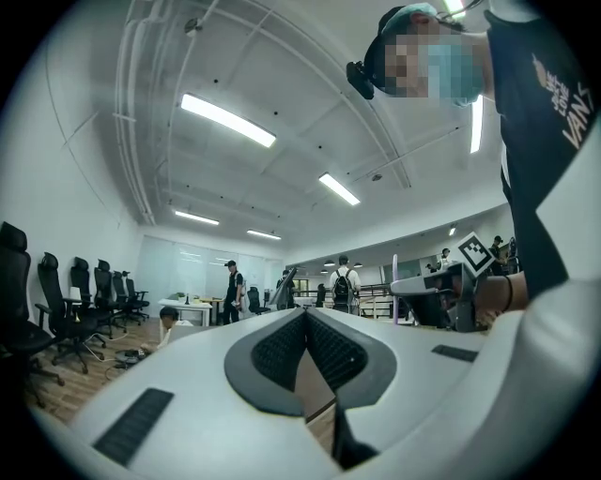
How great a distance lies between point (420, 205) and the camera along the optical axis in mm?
2907

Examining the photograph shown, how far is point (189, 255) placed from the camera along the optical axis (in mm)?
3818

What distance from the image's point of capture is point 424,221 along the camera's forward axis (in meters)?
2.80

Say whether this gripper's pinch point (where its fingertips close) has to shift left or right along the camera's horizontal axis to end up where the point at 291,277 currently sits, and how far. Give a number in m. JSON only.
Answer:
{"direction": "left", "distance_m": 0.083}

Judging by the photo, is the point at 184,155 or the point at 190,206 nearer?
the point at 184,155

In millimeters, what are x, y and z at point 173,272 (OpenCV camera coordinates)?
(-3873, 1010, 3346)

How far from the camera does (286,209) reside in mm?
4889

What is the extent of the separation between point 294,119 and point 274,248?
4.95 m

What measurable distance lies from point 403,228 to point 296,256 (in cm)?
393.1

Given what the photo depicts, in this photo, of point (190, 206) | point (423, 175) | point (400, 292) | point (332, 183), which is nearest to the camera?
point (400, 292)

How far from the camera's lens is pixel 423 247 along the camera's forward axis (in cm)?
569.0

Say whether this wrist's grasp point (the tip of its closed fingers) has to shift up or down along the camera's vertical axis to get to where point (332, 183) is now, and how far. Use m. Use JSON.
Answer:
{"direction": "up", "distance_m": 1.029}

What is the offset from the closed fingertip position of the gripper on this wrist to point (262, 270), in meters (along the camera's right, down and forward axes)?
(-1.586, 1.211, 5.361)

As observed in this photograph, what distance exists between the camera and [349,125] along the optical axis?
2027mm

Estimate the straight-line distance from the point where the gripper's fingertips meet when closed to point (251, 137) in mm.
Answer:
1998

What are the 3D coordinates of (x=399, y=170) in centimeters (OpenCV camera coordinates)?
(221.8, -157.2, 267.0)

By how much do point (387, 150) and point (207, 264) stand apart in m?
5.76

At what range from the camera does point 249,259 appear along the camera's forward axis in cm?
523.5

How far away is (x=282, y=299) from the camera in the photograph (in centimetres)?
87.9

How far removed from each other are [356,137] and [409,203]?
7.245 feet

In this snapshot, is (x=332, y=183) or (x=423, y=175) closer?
(x=332, y=183)

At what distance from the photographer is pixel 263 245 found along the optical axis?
5811 mm

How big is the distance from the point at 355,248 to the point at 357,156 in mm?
2507

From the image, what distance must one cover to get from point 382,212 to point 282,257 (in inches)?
173.25

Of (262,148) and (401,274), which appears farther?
(401,274)

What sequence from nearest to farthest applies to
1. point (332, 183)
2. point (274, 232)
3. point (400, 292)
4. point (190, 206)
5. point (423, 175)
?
point (400, 292)
point (332, 183)
point (423, 175)
point (190, 206)
point (274, 232)

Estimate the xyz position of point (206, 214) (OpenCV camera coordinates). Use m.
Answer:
(-3.417, -0.884, 4.461)
